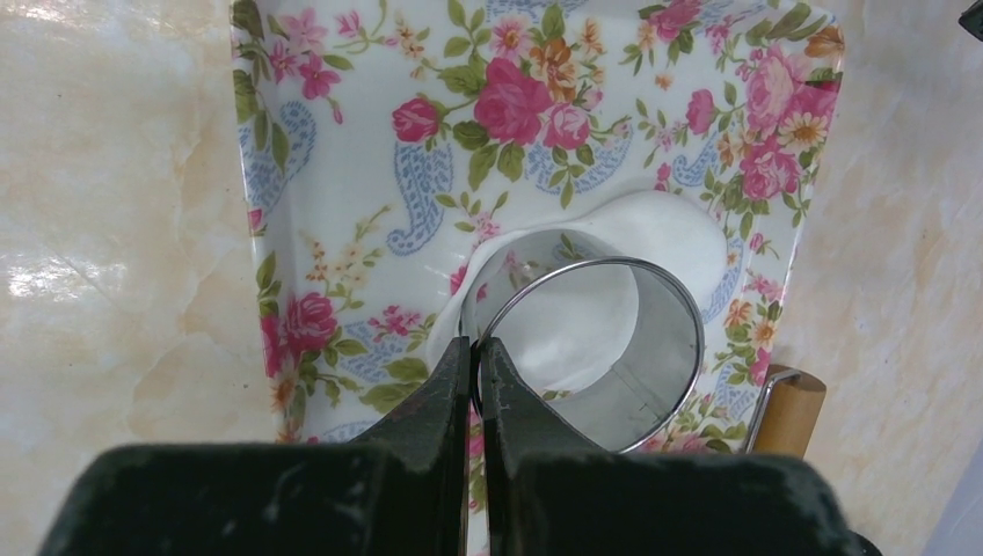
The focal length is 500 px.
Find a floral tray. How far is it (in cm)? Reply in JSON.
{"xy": [452, 121], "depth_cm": 14.6}
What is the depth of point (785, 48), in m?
0.191
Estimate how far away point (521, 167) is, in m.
0.160
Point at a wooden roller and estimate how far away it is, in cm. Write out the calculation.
Position in the image: (796, 399)
Endpoints: (764, 408), (816, 419)
Size in pixels = √((816 − 764)² + (419 − 408)²) = 53 px
True size ≈ 2.7 cm
Distance = focal length × true size / size in pixels = 500 × 2.7 / 53 = 25.5 cm
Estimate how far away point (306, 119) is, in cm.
13.1
